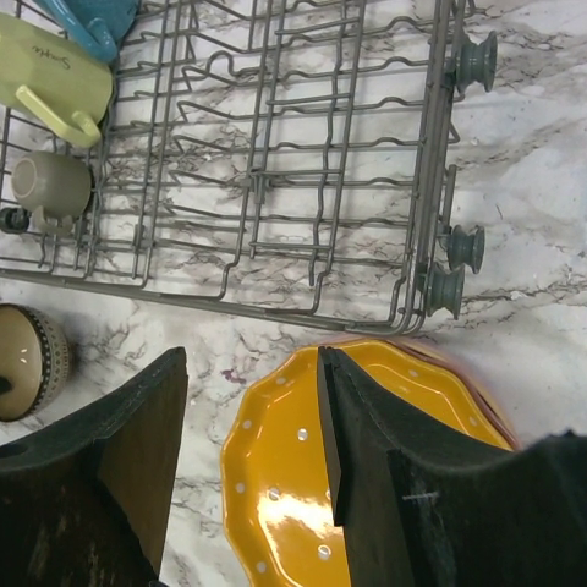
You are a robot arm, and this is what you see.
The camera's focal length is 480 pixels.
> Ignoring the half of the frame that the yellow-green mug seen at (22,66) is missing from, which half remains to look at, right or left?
left
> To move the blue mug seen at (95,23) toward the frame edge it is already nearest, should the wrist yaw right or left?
right
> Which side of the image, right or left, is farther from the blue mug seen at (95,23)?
right
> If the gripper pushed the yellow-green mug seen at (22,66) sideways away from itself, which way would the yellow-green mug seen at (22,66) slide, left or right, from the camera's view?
left
